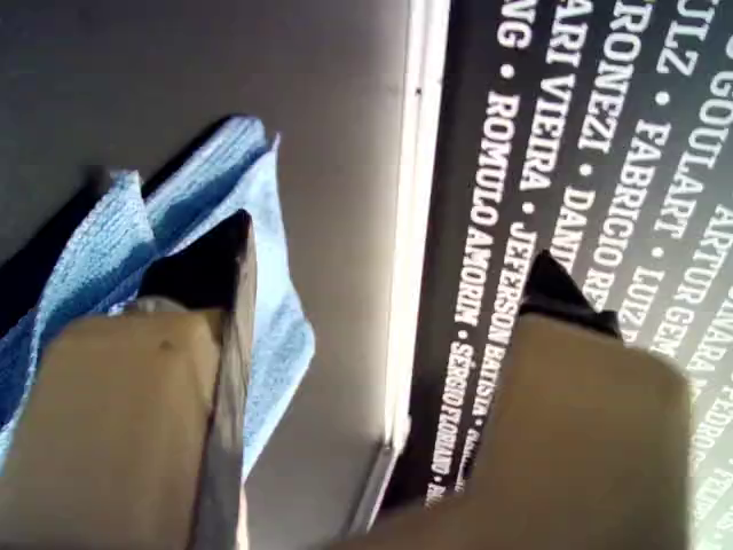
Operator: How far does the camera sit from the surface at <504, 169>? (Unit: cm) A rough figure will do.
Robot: Estimated at 60 centimetres.
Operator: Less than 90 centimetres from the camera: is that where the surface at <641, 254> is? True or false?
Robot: True.
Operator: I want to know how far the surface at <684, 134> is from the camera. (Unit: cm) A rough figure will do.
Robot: 52 centimetres from the camera.
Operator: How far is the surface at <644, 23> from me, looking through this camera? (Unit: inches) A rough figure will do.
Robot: The camera is 19 inches from the surface at <644, 23>.
